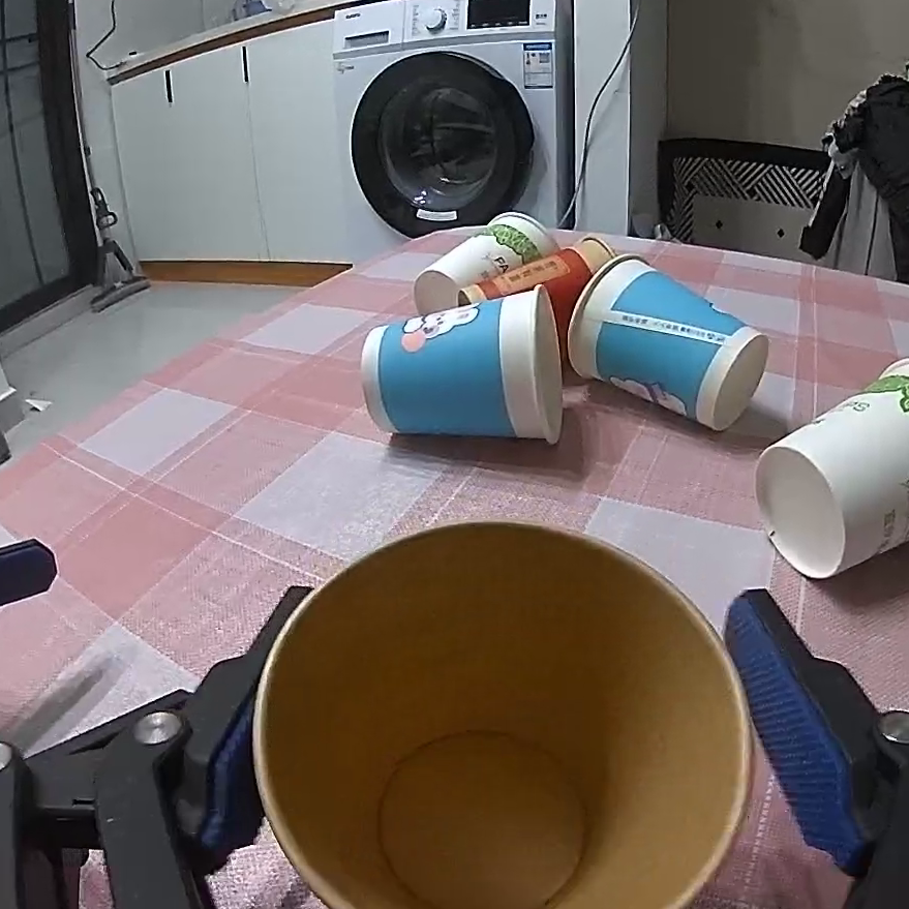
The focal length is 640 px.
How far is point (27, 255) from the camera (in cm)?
168.4
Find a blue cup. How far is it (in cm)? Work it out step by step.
Location: (479, 370)
Edges: (459, 307), (463, 435)
Size in pixels = sqrt((463 - 459)^2 + (435 - 307)^2) = 128 px
Real size ≈ 5.7 cm
Distance from the camera = focal length * real size / size in pixels = 640 * 5.7 / 128 = 28.5 cm
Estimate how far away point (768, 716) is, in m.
0.090
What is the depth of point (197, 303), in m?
1.894
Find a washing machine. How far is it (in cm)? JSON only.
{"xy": [456, 85], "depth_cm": 131.2}
